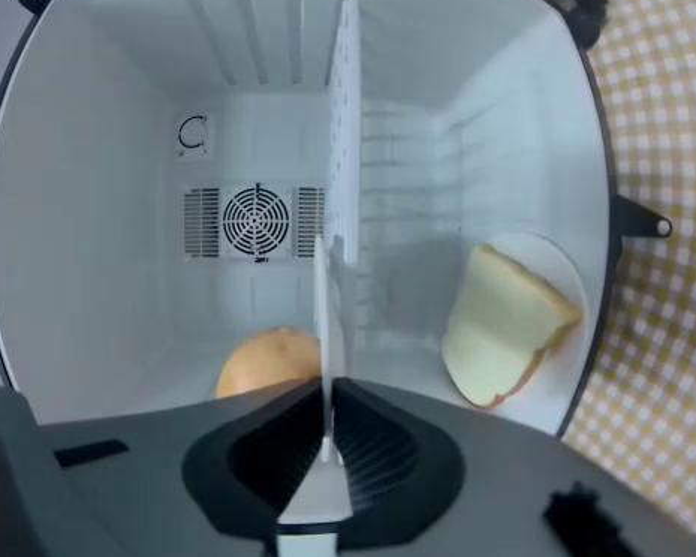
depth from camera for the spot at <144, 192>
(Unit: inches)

Around 7 in

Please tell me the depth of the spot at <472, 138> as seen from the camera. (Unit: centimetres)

Around 23 cm

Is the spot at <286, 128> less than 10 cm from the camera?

No

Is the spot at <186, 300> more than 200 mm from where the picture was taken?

Yes

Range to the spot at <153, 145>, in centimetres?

Around 19 cm

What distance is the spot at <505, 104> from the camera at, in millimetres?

Around 172 mm

